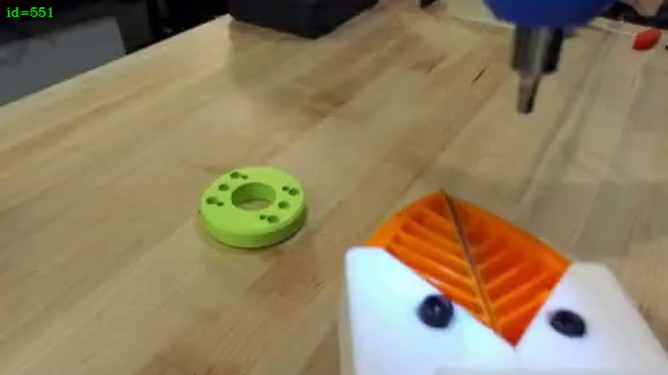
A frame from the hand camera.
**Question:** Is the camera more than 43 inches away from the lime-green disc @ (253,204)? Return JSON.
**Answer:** {"result": false}

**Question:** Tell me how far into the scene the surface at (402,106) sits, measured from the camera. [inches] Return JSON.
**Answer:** {"result_in": 23.5}

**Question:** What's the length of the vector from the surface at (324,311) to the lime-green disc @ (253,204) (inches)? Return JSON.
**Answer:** {"result_in": 5.1}

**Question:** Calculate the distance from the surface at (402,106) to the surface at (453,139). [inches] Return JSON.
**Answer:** {"result_in": 3.3}

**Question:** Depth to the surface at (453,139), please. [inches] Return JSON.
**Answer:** {"result_in": 21.4}

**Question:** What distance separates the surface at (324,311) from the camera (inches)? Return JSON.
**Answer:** {"result_in": 14.0}

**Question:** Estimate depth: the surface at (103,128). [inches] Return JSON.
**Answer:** {"result_in": 21.2}

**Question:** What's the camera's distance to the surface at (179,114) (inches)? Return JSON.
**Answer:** {"result_in": 22.3}

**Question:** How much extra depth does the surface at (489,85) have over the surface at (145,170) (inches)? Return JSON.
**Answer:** {"result_in": 6.5}

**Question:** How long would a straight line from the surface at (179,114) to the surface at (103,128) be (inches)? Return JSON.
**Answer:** {"result_in": 3.2}

